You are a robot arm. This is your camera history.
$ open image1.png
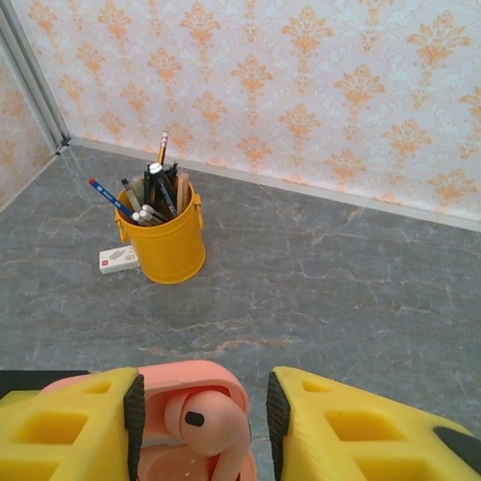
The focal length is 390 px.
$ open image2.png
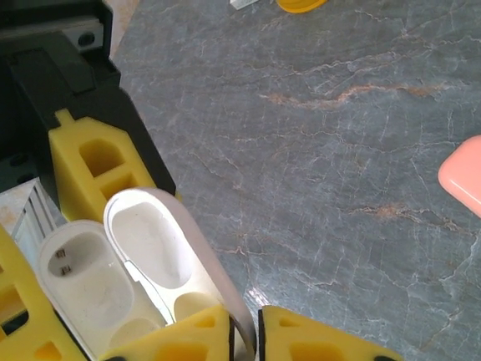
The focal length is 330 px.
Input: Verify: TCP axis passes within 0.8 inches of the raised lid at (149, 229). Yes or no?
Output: No.
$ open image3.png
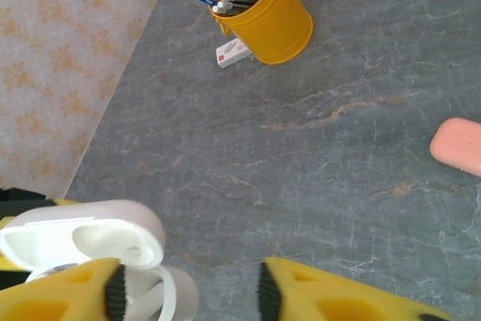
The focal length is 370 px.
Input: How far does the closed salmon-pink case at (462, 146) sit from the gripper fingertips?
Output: 13.4 inches.
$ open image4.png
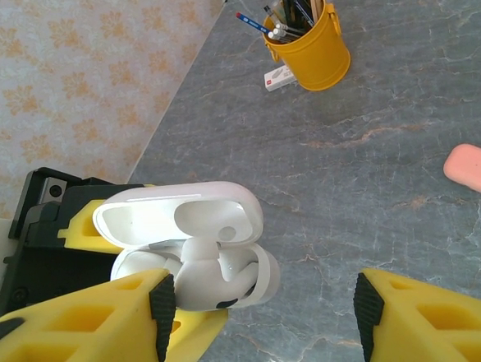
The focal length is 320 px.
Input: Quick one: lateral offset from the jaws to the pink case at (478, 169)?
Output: Right by 9.0 inches.
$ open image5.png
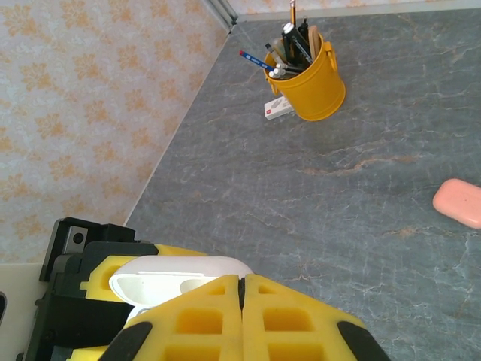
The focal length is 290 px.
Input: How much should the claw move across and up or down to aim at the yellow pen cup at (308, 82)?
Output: Right by 3.7 inches and up by 0.4 inches.
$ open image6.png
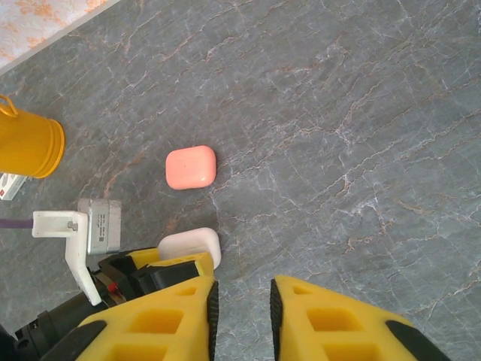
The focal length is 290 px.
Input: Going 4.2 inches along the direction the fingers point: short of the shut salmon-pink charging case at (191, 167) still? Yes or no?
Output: Yes.
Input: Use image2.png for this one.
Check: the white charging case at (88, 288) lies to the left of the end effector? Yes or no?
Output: Yes.
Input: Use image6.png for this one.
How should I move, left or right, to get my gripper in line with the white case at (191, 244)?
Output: Left.
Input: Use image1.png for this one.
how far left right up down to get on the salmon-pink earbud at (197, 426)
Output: Left by 0.1 inches and down by 0.5 inches.
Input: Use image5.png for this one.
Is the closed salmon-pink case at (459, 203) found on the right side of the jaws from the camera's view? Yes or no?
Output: Yes.
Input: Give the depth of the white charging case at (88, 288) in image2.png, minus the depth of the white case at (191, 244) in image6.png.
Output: -7.8 inches.
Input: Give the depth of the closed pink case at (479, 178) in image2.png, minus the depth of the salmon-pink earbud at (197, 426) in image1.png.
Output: 4.4 inches.
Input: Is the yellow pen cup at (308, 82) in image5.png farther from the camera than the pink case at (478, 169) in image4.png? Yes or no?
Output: Yes.
